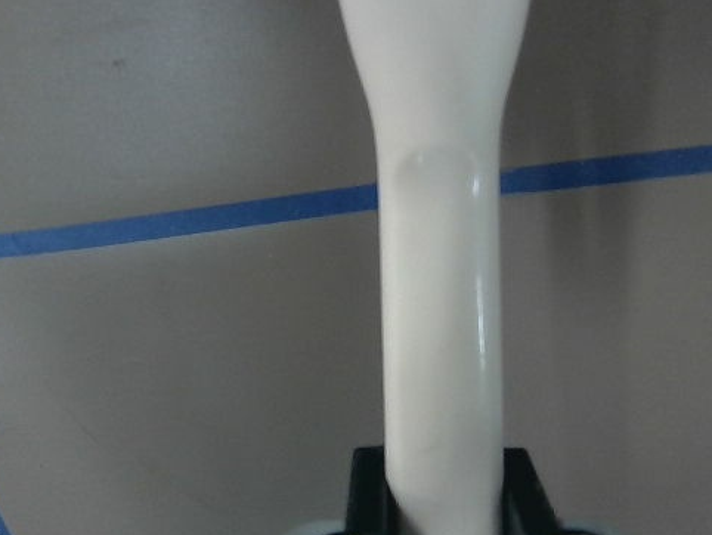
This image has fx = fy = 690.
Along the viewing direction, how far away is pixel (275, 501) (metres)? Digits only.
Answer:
0.314
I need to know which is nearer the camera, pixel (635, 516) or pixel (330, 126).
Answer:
pixel (330, 126)
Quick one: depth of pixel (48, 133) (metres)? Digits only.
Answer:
0.240
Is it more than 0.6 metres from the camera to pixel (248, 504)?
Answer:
No.
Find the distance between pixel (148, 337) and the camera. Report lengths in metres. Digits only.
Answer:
0.278
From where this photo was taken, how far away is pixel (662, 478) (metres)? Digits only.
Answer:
0.286
